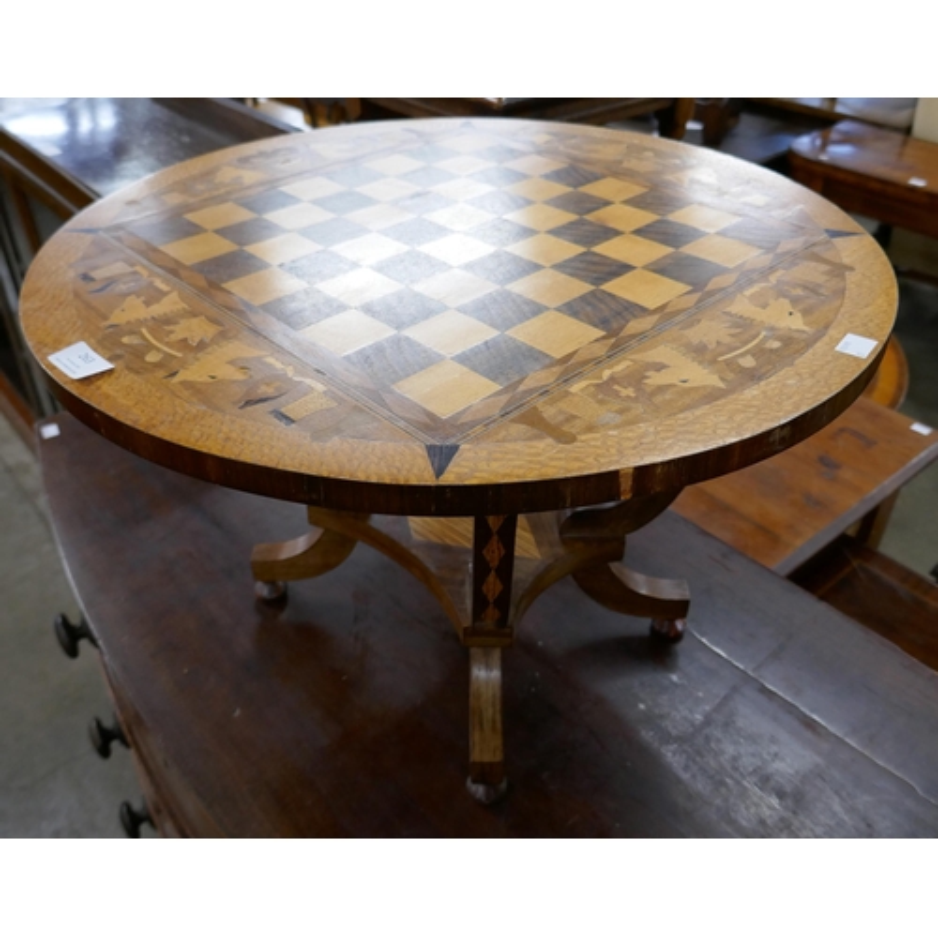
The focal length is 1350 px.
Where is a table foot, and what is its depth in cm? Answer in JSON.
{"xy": [484, 726], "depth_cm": 114.9}
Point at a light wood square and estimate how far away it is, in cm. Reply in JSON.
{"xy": [447, 387], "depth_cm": 99.4}
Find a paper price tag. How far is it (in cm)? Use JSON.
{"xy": [79, 361], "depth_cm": 101.8}
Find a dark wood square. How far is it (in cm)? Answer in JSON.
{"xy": [503, 359], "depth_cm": 102.3}
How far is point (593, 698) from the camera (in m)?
1.25
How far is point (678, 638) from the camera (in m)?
1.31
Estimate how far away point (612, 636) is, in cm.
132.0
